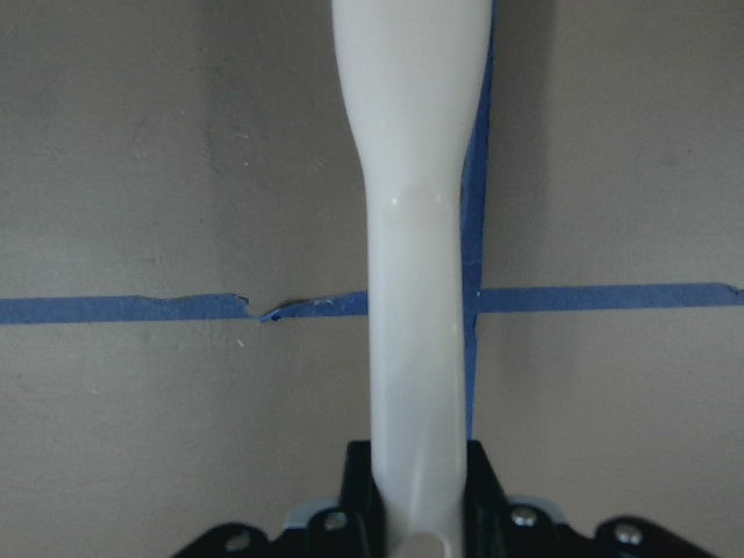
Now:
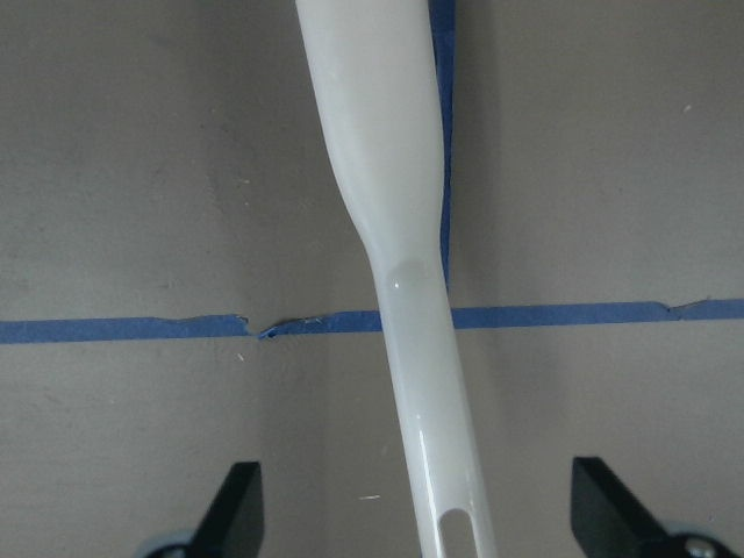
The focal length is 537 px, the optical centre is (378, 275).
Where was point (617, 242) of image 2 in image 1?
[681, 213]
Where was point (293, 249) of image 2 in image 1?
[301, 218]
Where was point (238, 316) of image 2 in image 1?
[237, 296]
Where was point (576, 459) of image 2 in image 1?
on the gripper
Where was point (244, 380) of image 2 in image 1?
[245, 369]
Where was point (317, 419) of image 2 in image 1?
[328, 412]
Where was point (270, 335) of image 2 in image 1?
[274, 318]
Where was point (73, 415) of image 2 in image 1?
[51, 406]
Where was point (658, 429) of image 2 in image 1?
[714, 427]
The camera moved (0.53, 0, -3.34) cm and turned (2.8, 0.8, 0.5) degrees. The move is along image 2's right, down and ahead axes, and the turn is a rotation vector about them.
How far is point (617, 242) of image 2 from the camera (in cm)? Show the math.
Match in image 1: (681, 213)
Lens distortion: small
Corrected for the turn = (681, 213) rotated by (-2.8, -0.8, -0.5) degrees = (669, 237)
Parallax in x = 669 - 617 = 52 px
Pixels from centre = 669 - 378 = 291 px
Depth = (focal length * move right - pixels from centre * move ahead) / parallax = (537 * 0.53 - 291 * (-3.34)) / 52 = (284.61 - (-971.94)) / 52 = 1256.55 / 52 = 24.2 cm
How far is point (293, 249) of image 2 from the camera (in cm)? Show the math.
Match in image 1: (301, 218)
Lens distortion: small
Corrected for the turn = (301, 218) rotated by (-2.8, -0.8, -0.5) degrees = (293, 245)
Parallax in y = 245 - 249 = -4 px, too small to triangulate
Depth by eye: about 22.8 cm
